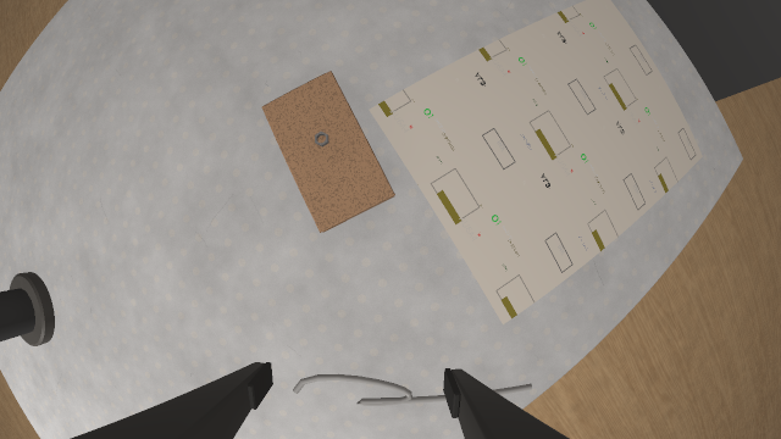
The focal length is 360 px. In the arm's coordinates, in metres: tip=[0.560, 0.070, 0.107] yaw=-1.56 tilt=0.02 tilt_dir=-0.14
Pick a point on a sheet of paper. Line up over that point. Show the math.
Sheet of paper: at (542, 148)
Spot straight below the gripper: (373, 292)
Error right in the picture ≈ 0.142 m
Error up in the picture ≈ 0.120 m
Picture right, in the arm's axes = (cos(yaw), sin(yaw)) = (cos(-1.56), sin(-1.56)) = (0.011, -1.000)
Picture up, in the arm's axes = (-sin(yaw), cos(yaw)) = (1.000, 0.011)
Move = error right · picture right + error up · picture up = 0.142 · (0.011, -1.000) + 0.120 · (1.000, 0.011) = (0.122, -0.141) m
Goal = tip + move = (0.560, 0.070) + (0.122, -0.141) = (0.682, -0.071) m
Distance to move = √(0.122² + (-0.141)²) = 0.186 m
Lined up before moving (within 0.02 m)? 0.186 ≥ 0.02, so no
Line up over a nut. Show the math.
Nut: at (325, 142)
Spot straight below the gripper: (373, 292)
Error right in the picture ≈ -0.036 m
Error up in the picture ≈ 0.113 m
Picture right, in the arm's axes = (cos(yaw), sin(yaw)) = (cos(-1.56), sin(-1.56)) = (0.011, -1.000)
Picture up, in the arm's axes = (-sin(yaw), cos(yaw)) = (1.000, 0.011)
Move = error right · picture right + error up · picture up = -0.036 · (0.011, -1.000) + 0.113 · (1.000, 0.011) = (0.113, 0.037) m
Goal = tip + move = (0.560, 0.070) + (0.113, 0.037) = (0.673, 0.107) m
Distance to move = √(0.113² + 0.037²) = 0.119 m
Lined up before moving (within 0.02 m)? 0.119 ≥ 0.02, so no
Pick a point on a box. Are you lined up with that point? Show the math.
Box: at (332, 166)
Spot straight below the gripper: (373, 292)
Error right in the picture ≈ -0.030 m
Error up in the picture ≈ 0.096 m
Picture right, in the arm's axes = (cos(yaw), sin(yaw)) = (cos(-1.56), sin(-1.56)) = (0.011, -1.000)
Picture up, in the arm's axes = (-sin(yaw), cos(yaw)) = (1.000, 0.011)
Move = error right · picture right + error up · picture up = -0.030 · (0.011, -1.000) + 0.096 · (1.000, 0.011) = (0.096, 0.031) m
Goal = tip + move = (0.560, 0.070) + (0.096, 0.031) = (0.656, 0.101) m
Distance to move = √(0.096² + 0.031²) = 0.101 m
Lined up (within 0.02 m)? 0.101 ≥ 0.02, so no
